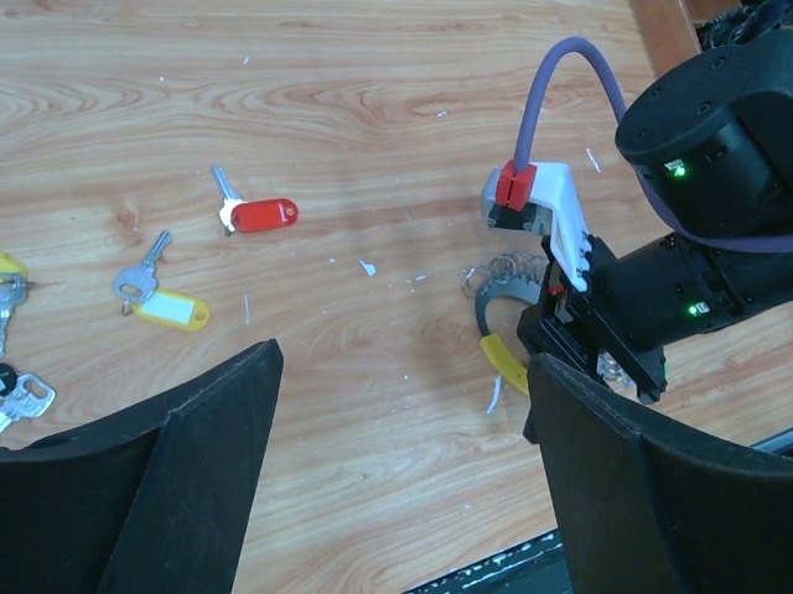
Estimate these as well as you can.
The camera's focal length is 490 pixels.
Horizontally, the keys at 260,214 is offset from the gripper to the left.
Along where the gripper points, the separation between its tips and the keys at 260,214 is 189 millimeters.
